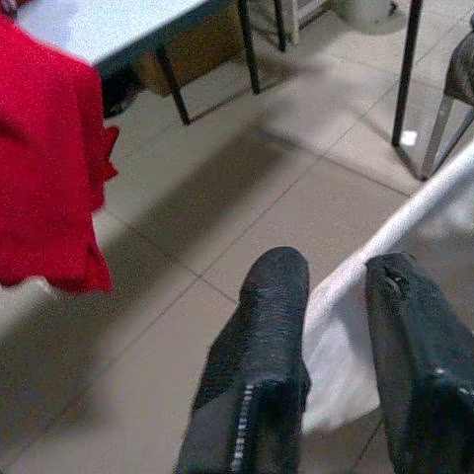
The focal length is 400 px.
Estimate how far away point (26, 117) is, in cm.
28.5
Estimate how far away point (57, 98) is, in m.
0.303
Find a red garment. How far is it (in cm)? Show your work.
Pixel: (46, 143)
Edges: (49, 48), (49, 281)
Size in pixels = 281 - 48 = 233 px
Real size ≈ 18.7 cm
Depth = focal length * real size / size in pixels = 400 * 18.7 / 233 = 32.1 cm
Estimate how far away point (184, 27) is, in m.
0.390
